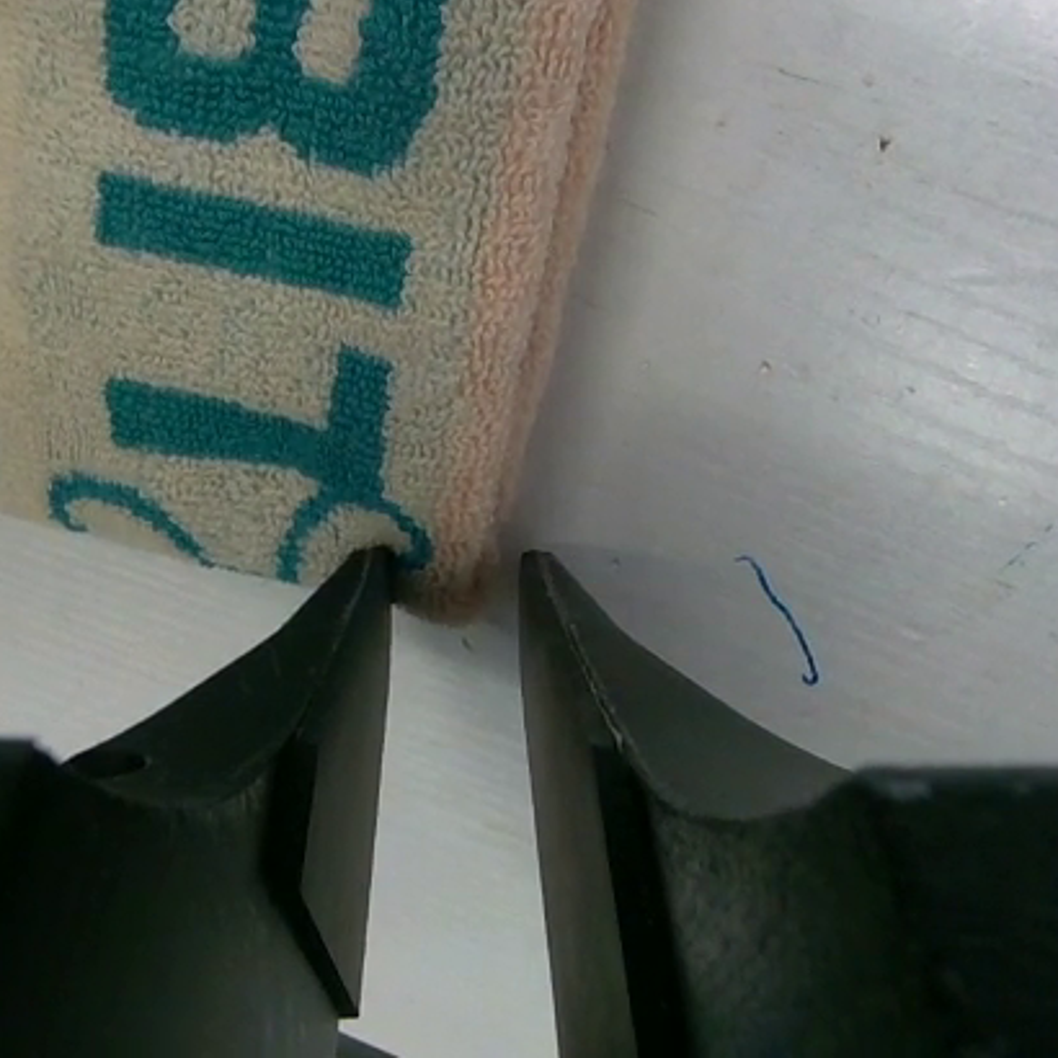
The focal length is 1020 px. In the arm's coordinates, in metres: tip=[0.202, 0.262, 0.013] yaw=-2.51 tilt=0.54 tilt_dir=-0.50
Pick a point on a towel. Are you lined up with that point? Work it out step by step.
Towel: pixel (127, 169)
Spot straight below the gripper: (452, 577)
Error right in the picture ≈ -0.036 m
Error up in the picture ≈ 0.059 m
Picture right, in the arm's axes = (cos(yaw), sin(yaw)) = (cos(-2.51), sin(-2.51)) = (-0.807, -0.590)
Picture up, in the arm's axes = (-sin(yaw), cos(yaw)) = (0.590, -0.807)
Move = error right · picture right + error up · picture up = -0.036 · (-0.807, -0.590) + 0.059 · (0.590, -0.807) = (0.064, -0.026) m
Target = tip + move = (0.202, 0.262) + (0.064, -0.026) = (0.266, 0.236) m
Length of the move = √(0.064² + (-0.026)²) = 0.069 m
Lined up (within 0.02 m)? 0.069 ≥ 0.02, so no
